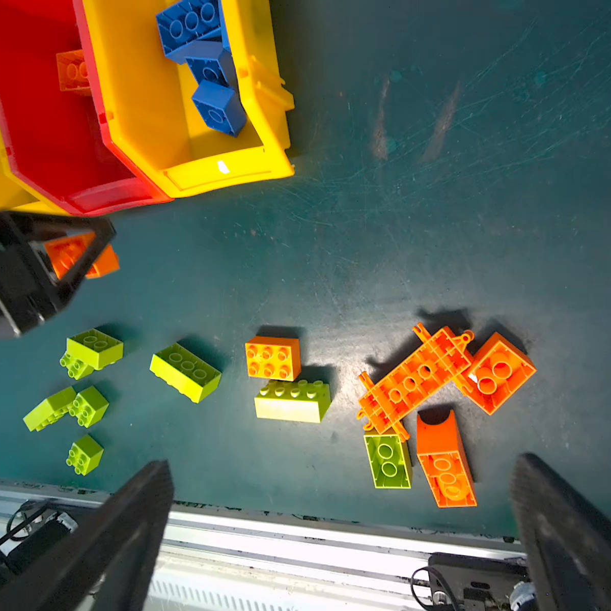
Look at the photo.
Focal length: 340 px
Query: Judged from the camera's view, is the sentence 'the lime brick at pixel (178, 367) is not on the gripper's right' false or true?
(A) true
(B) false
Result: (A)
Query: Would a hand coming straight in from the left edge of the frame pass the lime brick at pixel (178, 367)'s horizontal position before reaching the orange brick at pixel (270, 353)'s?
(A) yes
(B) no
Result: (A)
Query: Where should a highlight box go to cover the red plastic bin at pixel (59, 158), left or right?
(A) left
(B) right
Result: (A)
